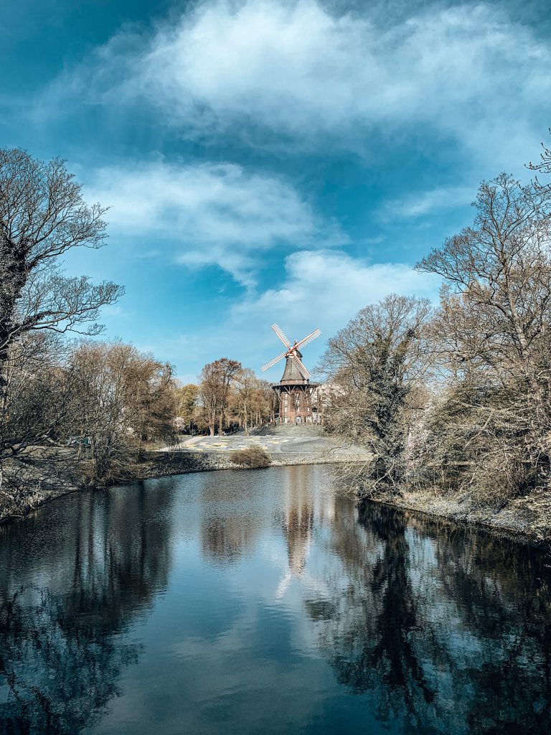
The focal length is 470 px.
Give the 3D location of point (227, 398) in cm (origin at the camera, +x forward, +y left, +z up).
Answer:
(7106, 727, -458)

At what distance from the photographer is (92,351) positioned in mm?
34531

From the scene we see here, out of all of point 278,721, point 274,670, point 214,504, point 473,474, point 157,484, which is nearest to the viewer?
point 278,721

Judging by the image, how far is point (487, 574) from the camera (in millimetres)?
13164

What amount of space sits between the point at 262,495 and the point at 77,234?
19351 mm

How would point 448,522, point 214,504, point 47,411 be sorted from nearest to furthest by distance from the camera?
point 47,411, point 448,522, point 214,504

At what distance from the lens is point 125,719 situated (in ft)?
22.6

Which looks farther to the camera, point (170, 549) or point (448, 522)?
point (448, 522)

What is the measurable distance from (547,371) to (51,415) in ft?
44.8

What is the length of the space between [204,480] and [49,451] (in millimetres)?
12174

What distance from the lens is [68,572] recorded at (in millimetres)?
13695

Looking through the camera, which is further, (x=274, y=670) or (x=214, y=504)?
(x=214, y=504)

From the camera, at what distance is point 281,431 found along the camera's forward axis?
6725cm

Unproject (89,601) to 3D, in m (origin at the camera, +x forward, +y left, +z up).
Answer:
(11.51, 4.53, -5.68)

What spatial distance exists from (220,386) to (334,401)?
4594 cm

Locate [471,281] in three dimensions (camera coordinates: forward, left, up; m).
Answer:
(17.14, -7.11, 3.10)

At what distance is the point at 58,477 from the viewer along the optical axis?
26.5 m

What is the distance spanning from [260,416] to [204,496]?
1951 inches

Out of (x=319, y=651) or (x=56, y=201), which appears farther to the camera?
(x=56, y=201)

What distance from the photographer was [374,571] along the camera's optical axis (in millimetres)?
13969

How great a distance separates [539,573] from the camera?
512 inches

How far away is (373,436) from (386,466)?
1.77 metres

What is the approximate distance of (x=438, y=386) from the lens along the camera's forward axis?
20359 millimetres
